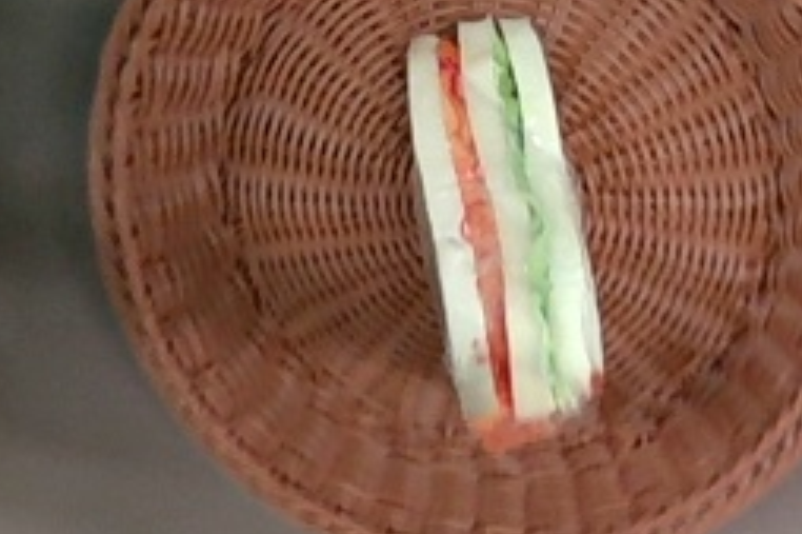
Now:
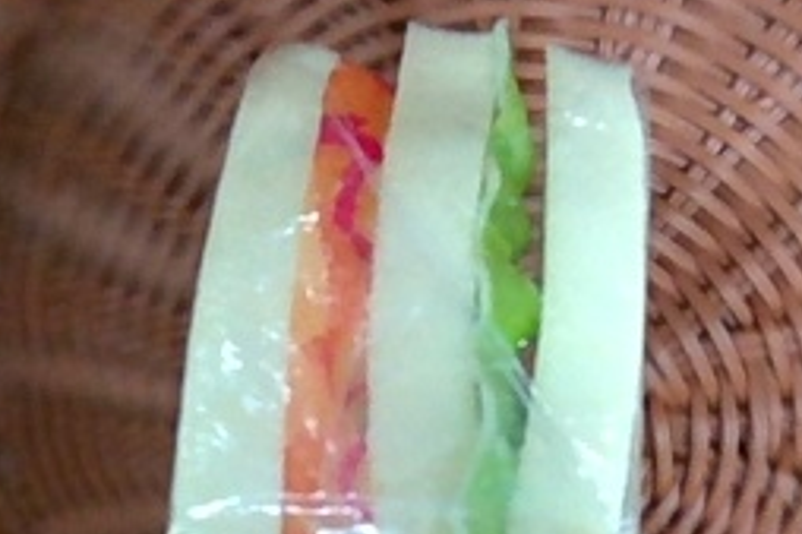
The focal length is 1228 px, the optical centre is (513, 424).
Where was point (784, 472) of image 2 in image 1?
[612, 196]
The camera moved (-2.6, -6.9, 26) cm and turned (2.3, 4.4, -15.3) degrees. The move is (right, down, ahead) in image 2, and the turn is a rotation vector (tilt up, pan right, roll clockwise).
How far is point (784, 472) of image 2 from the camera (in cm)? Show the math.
Match in image 1: (612, 196)
Lens distortion: small
Without the rotation = (612, 196) rotated by (-2.3, -4.4, 15.3) degrees = (568, 268)
Shift in x = 568 − 784 = -216 px
Pixels from centre = 568 − 513 = 55 px
Depth = (focal length × move right − pixels from centre × move ahead) ÷ shift = (1228 × (-2.6) − 55 × 26) ÷ (-216) = (-3192.8 − 1430) ÷ (-216) = -4622.8 ÷ (-216) = 21.4 cm
